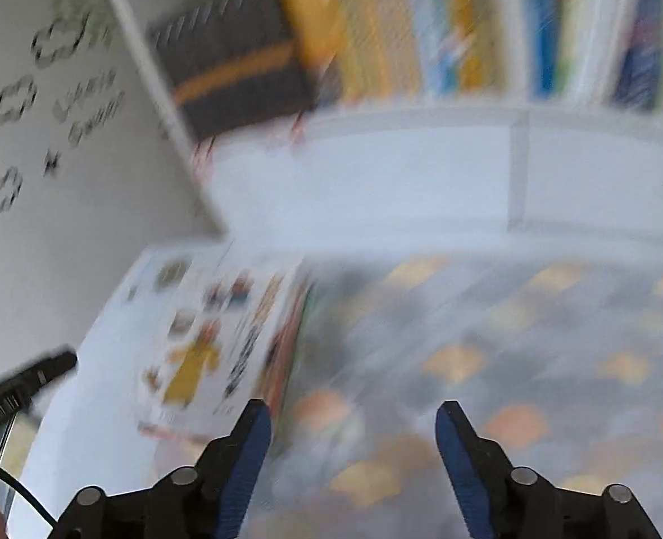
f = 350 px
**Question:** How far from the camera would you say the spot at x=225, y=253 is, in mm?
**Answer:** 604 mm

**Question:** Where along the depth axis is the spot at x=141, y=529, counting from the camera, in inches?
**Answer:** 2.3 in

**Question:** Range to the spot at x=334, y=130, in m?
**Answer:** 0.453 m

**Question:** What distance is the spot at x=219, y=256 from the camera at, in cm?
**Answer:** 60.4 cm

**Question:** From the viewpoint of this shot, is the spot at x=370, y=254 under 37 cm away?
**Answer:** no

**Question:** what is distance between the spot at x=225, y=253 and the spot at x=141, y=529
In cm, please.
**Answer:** 57.1 cm

